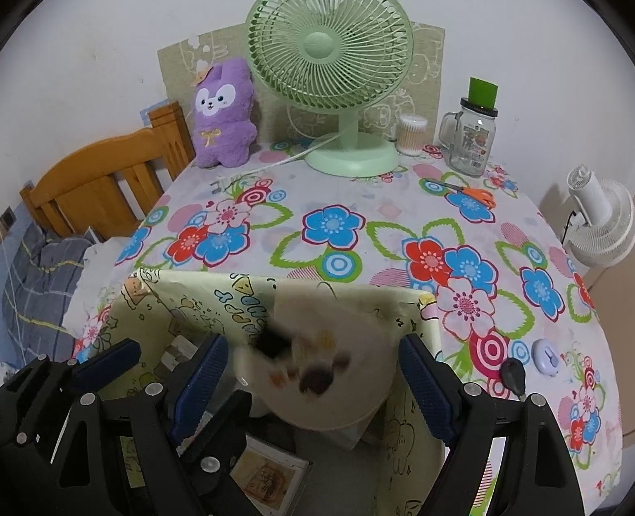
Input: Which one is closer to the lens, the spot at (462, 108) or the spot at (268, 285), in this image?
Output: spot at (268, 285)
Input: What distance is there between the spot at (255, 162) and the spot at (184, 235) in centimeters?
Output: 21.0
Input: From this vantage point, how far off is the spot at (472, 124) in centimeters?
Output: 33.5
Input: How far away from the viewer does the spot at (299, 53) sit in centimeters?
Output: 22.9
